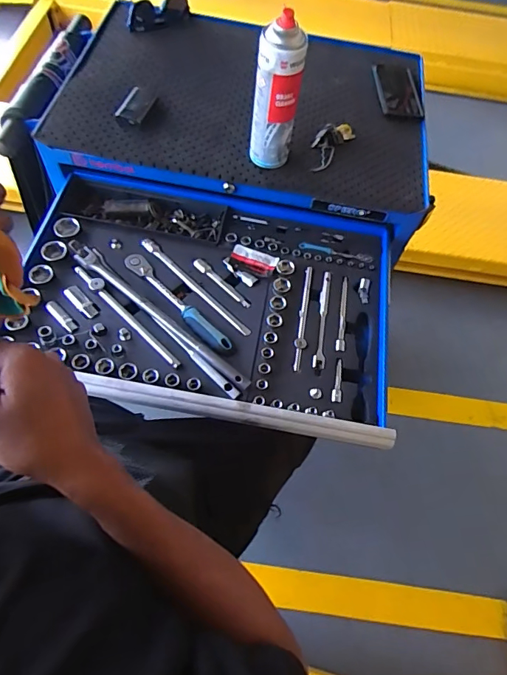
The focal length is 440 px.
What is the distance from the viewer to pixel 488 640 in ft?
4.11

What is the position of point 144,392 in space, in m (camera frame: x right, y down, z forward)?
(-0.150, 0.076, 0.598)

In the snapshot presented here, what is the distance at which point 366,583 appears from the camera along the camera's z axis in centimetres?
130.8

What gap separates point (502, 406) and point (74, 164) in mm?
1618

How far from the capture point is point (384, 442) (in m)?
0.59

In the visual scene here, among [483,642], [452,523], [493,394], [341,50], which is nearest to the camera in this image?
[341,50]

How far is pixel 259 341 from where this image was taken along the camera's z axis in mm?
678

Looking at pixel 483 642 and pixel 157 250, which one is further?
pixel 483 642

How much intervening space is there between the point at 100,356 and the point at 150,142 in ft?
1.25

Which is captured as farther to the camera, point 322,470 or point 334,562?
point 322,470

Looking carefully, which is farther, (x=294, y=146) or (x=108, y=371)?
(x=294, y=146)

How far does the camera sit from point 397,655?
124.4 cm

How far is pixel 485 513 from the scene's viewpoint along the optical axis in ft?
4.77

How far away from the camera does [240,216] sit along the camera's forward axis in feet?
2.63

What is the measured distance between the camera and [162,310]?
0.69 meters

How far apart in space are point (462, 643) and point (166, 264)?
1364 mm

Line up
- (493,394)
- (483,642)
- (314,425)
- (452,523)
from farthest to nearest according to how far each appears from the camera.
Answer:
(493,394) > (452,523) > (483,642) > (314,425)

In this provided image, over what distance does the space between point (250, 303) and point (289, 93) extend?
1.029 ft

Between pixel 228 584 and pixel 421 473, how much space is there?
1.32 meters

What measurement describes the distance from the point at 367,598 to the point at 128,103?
1.41 m

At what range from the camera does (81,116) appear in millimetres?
762

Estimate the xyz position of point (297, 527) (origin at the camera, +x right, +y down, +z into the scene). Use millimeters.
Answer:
(144, 627, 1432)

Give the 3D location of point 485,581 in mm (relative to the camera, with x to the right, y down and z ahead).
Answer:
(715, 755, 1333)
